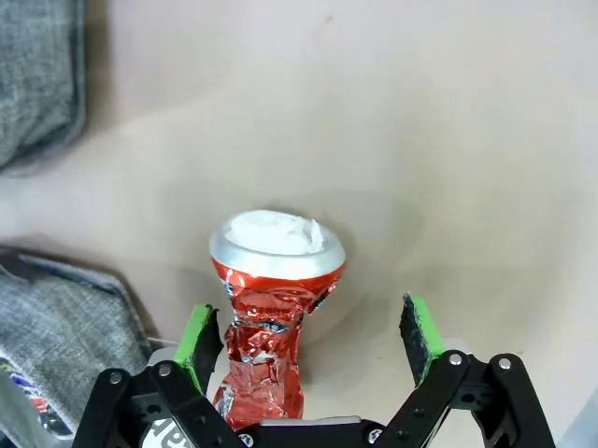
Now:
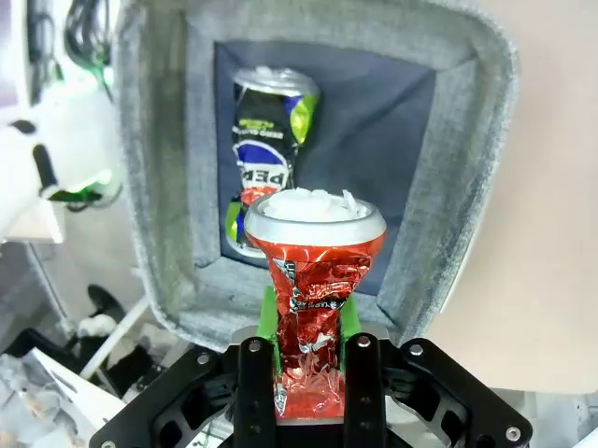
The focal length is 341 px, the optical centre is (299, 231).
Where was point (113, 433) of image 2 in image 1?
on the gripper
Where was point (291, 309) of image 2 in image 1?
moved
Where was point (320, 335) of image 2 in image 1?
moved
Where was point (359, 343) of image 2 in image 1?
on the gripper
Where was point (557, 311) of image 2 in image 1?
out of view
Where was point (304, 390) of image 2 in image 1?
moved
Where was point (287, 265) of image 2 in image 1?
moved
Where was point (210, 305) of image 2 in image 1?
out of view
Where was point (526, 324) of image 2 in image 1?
out of view
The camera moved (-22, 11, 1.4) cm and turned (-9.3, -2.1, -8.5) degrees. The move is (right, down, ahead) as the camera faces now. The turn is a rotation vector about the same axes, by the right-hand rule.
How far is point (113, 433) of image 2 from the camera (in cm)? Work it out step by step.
In image 1: it moves with the camera, so can't triangulate
Depth by eye: about 7.0 cm
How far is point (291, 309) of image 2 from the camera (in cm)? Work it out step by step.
In image 1: it moved, so can't triangulate
Depth by eye: about 11.3 cm
